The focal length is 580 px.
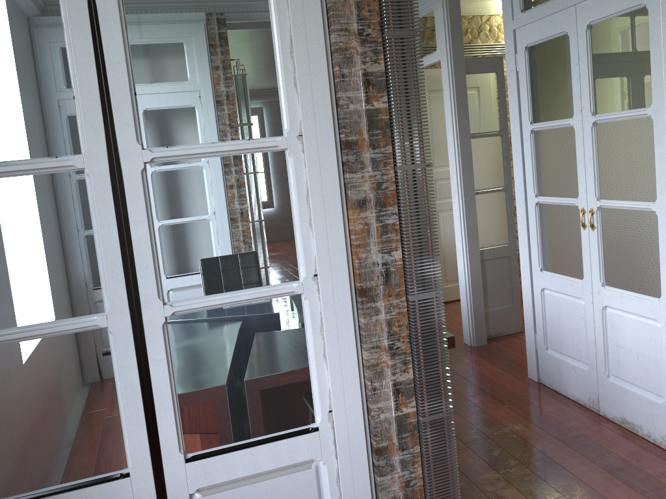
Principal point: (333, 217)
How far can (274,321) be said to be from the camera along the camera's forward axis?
1.71m

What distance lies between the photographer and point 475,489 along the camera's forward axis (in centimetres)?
258

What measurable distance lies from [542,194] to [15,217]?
2799 mm

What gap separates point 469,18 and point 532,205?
285 cm

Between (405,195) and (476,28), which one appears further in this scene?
(476,28)

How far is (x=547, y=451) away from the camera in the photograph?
112 inches

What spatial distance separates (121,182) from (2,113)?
33 cm

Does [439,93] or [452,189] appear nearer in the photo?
[452,189]

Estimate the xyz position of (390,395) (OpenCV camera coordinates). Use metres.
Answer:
(0.18, 0.56, 1.80)

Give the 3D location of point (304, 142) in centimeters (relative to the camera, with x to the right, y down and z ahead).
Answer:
(-8, -22, 167)

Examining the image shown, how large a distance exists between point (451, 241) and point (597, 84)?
296 cm

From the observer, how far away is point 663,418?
2.72 metres

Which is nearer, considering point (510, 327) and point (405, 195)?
point (405, 195)

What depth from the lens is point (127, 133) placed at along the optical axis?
5.06 feet

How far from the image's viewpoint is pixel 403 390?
5.94 feet

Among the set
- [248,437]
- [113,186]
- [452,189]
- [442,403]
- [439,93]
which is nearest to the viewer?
[113,186]

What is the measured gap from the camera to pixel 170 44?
157 cm

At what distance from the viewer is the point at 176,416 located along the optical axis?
164 centimetres

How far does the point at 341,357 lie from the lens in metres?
1.75

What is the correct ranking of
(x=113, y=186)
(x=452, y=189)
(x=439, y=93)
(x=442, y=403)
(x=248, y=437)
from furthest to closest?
(x=439, y=93)
(x=452, y=189)
(x=442, y=403)
(x=248, y=437)
(x=113, y=186)

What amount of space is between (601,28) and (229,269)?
2238mm

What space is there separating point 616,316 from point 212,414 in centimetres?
220

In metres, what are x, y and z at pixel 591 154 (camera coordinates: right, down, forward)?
(1.32, -0.32, 2.95)
